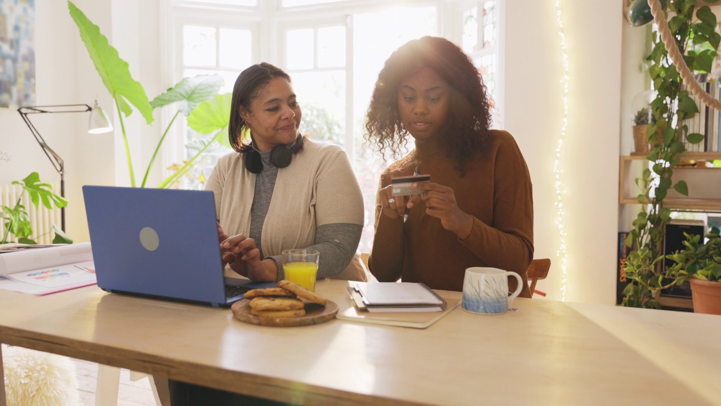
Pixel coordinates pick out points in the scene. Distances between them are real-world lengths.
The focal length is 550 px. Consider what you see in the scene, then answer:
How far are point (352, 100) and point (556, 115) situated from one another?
5.73ft

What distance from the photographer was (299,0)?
4.48 meters

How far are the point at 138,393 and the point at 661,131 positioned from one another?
111 inches

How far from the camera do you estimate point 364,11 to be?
14.0ft

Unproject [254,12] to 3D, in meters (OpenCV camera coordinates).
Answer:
(-0.88, -1.57, 4.52)

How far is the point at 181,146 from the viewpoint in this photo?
4.70 metres

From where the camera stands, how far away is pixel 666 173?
273 centimetres

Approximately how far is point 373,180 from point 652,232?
218 centimetres

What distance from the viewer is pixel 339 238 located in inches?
62.6

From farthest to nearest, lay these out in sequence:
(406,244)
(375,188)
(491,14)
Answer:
(375,188)
(491,14)
(406,244)

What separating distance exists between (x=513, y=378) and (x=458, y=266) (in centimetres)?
83

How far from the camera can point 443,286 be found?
1.61m

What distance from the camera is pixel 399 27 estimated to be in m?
4.20

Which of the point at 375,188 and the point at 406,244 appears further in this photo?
the point at 375,188

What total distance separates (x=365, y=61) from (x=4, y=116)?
8.33ft

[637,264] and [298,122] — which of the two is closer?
[298,122]

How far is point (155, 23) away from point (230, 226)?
3370mm

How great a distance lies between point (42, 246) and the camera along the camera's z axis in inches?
66.6

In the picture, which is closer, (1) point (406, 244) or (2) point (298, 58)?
(1) point (406, 244)

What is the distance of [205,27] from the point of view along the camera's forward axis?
4566 mm

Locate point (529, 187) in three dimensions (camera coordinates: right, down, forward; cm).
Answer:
(50, -5, 163)

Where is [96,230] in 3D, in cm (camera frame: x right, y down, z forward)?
(-60, 6, 125)

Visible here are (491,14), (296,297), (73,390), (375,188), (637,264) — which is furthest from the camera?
(375,188)
